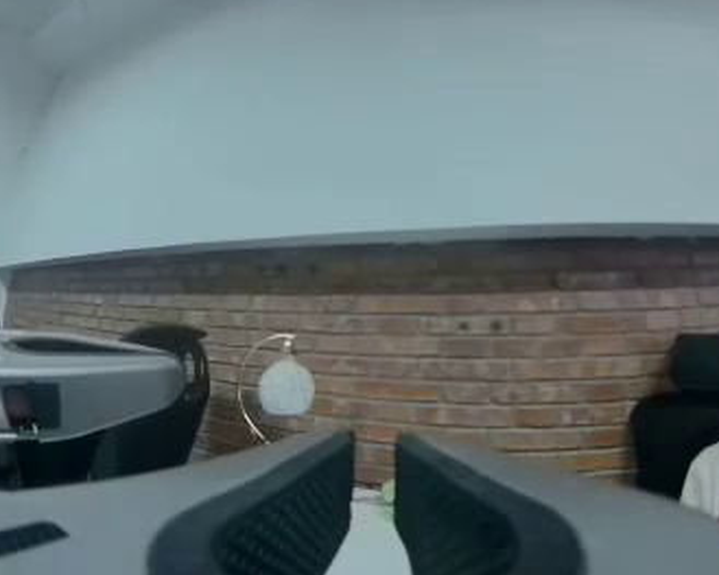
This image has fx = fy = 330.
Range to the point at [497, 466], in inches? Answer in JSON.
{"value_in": 3}

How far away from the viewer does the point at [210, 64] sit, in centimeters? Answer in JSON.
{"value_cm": 121}

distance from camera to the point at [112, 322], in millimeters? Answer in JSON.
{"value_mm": 1262}

